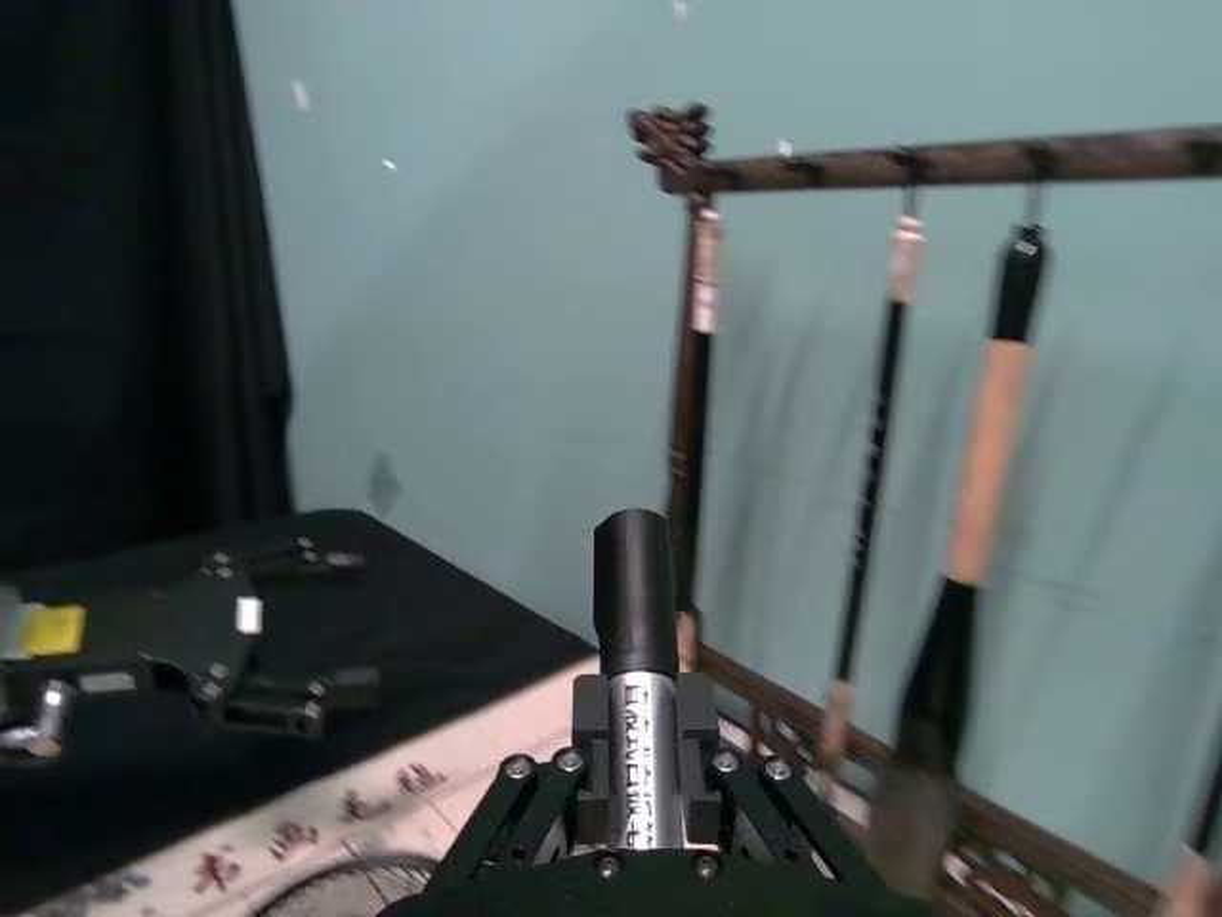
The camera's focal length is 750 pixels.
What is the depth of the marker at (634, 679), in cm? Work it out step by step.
Actual span ≈ 1.4 cm
Opposite edges: (608, 681), (675, 678)
Span in the image = sqrt((675 - 608)^2 + (681 - 678)^2) = 67 px
Depth = focal length * actual span / span in the image = 750 * 1.4 / 67 = 15.7 cm
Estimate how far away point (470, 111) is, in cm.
61.8
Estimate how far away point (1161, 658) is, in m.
0.33
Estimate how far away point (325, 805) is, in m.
0.42
